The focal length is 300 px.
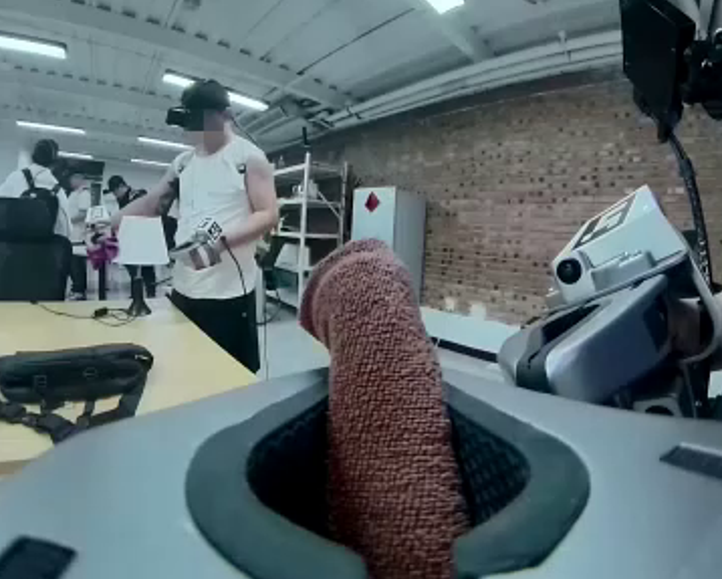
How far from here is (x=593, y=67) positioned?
64.29 inches

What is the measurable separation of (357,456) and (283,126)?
4.812 m

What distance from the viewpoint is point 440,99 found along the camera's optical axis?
2.591 m

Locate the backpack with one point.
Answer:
(53, 376)

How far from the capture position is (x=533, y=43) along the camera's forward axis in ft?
6.364

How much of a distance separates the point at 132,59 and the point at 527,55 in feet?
14.145

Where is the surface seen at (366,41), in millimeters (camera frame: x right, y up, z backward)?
(23, 2320, -2271)

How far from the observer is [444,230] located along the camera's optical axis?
9.680ft

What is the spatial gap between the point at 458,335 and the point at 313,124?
3309 millimetres

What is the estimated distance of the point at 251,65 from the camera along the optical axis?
257.6 centimetres

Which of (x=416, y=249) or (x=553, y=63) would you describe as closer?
(x=553, y=63)

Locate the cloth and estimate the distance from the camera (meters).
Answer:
(382, 454), 0.076 meters

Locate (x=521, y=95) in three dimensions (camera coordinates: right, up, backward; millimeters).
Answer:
(1478, 1714, -2190)

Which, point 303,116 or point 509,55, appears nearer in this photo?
point 509,55

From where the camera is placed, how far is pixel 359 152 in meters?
3.652

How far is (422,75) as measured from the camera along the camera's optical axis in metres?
2.845

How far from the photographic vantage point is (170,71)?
89.56 inches

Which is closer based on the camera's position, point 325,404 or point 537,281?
point 325,404

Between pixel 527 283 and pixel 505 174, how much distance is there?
3.282ft
